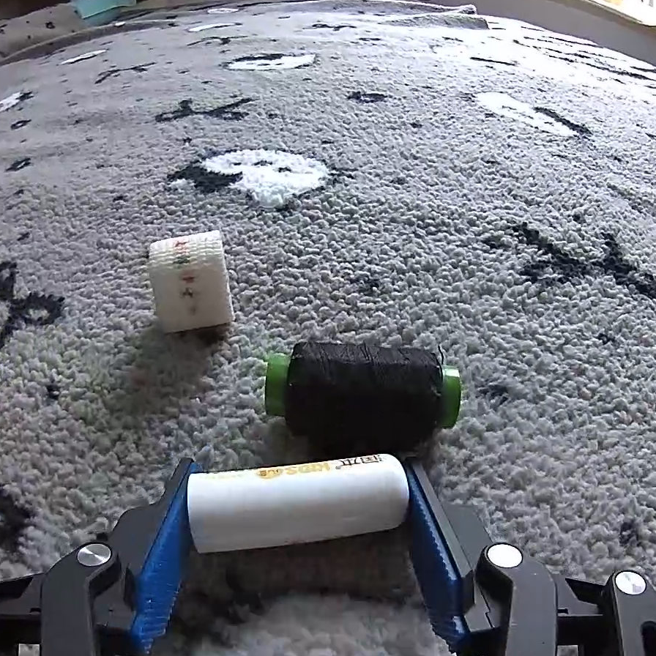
Prompt: If I drew a straight line from the white tube at column 296, row 498 to the white tape roll at column 192, row 288, how long would it be? (Unit: cm) Number only.
Response: 8

